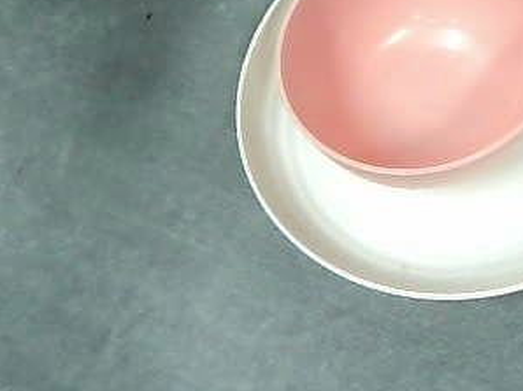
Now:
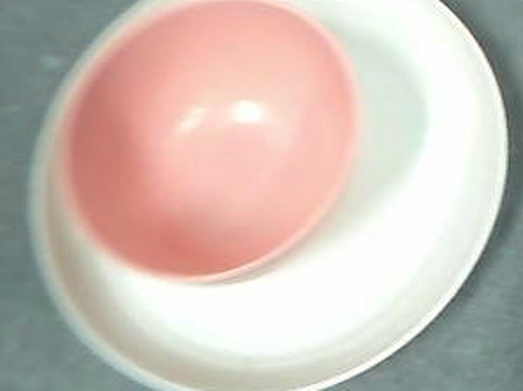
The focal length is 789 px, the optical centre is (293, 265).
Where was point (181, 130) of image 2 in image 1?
[379, 49]
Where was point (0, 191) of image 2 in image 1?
[201, 79]
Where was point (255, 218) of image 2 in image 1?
[434, 140]
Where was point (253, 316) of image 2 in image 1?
[416, 229]
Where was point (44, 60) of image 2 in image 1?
out of view
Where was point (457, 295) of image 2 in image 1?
out of view
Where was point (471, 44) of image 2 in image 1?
out of view
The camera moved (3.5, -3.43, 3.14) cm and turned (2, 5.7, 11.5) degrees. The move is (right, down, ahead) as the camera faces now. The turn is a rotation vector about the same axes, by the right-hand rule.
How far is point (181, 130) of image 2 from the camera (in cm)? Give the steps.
Same point in image 1: (379, 49)
Lens distortion: small
Without the rotation = (379, 49) rotated by (-2, -5.7, -11.5) degrees = (259, 74)
Disparity in x = 259 - 181 = 78 px
Pixels from centre = 259 - 293 = -34 px
Depth = (focal length * move right - pixels from centre * move ahead) / disparity = (789 * 3.5 - (-34) * 3.14) / 78 = (2761.5 - (-106.76)) / 78 = 2868.26 / 78 = 36.8 cm
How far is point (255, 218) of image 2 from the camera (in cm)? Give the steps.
Same point in image 1: (434, 140)
Lens distortion: small
Without the rotation = (434, 140) rotated by (-2, -5.7, -11.5) degrees = (330, 152)
Disparity in x = 330 - 255 = 75 px
Pixels from centre = 330 - 293 = 37 px
Depth = (focal length * move right - pixels from centre * move ahead) / disparity = (789 * 3.5 - 37 * 3.14) / 75 = (2761.5 - 116.18) / 75 = 2645.32 / 75 = 35.3 cm
